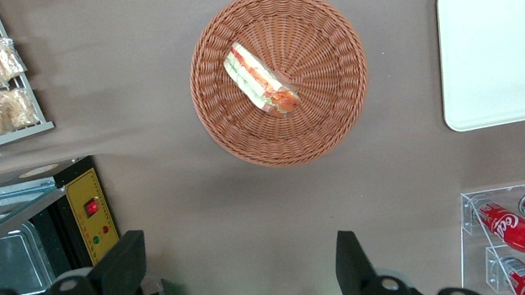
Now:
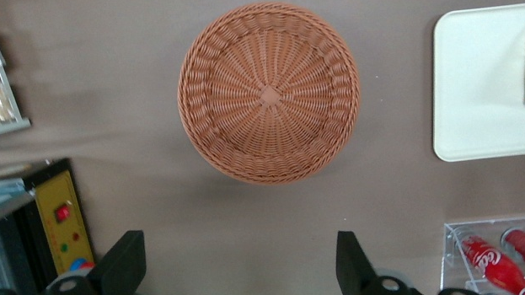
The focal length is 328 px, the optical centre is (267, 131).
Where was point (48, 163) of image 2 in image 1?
[73, 161]
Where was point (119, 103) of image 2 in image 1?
[135, 99]
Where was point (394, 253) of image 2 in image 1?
[413, 225]
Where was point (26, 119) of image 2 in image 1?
[50, 121]
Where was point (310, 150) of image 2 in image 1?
[322, 130]
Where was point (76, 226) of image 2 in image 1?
[104, 219]
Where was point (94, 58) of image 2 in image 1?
[108, 58]
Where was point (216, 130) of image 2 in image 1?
[230, 117]
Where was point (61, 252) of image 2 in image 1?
[93, 244]
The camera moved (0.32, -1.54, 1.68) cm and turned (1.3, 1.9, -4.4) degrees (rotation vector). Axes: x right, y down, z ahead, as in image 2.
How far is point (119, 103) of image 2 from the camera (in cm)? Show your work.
Same point in image 1: (135, 99)
Lens distortion: small
Corrected for the turn = (135, 99) rotated by (-1.3, -1.9, 4.4) degrees = (125, 96)
Parallax in y = 96 - 103 = -7 px, too small to triangulate
Depth by eye ≈ 57.8 cm
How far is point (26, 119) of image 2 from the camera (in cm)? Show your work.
Same point in image 1: (50, 121)
Lens distortion: small
Corrected for the turn = (50, 121) rotated by (-1.3, -1.9, 4.4) degrees = (35, 111)
Parallax in x = 35 - 26 = 9 px, too small to triangulate
Depth by eye ≈ 56.9 cm
